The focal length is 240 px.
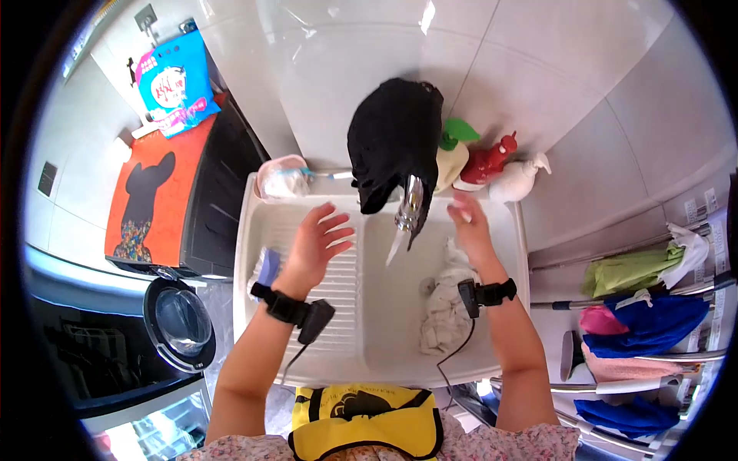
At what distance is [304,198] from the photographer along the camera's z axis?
21.41 inches

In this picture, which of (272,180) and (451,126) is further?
(272,180)

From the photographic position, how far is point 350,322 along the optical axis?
1.816 ft

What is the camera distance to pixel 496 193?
1.897ft

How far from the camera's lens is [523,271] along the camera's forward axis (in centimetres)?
57.3

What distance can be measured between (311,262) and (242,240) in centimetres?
35.9

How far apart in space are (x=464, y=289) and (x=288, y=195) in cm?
43.3

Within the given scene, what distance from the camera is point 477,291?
382mm

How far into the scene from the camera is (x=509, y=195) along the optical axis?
21.05 inches

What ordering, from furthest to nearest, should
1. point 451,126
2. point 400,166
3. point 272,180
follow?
point 272,180
point 451,126
point 400,166

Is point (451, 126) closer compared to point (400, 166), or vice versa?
point (400, 166)

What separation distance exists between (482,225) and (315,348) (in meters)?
0.462

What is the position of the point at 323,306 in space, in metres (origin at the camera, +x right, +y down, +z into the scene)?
(-0.088, 0.108, 0.304)

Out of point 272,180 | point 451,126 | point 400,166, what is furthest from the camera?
point 272,180

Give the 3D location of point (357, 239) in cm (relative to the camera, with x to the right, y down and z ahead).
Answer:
(-8.0, 3.2, 63.3)

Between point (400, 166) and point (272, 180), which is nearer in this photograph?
point (400, 166)

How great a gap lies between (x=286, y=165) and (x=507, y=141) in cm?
49.9

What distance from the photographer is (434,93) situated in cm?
24.5

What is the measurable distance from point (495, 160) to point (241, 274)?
25.78 inches

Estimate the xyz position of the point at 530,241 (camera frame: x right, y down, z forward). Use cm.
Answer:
(40.7, 4.1, 58.6)

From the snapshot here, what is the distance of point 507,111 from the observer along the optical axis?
0.371m

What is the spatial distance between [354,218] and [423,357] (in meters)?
0.464

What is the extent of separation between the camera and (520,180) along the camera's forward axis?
0.484 metres
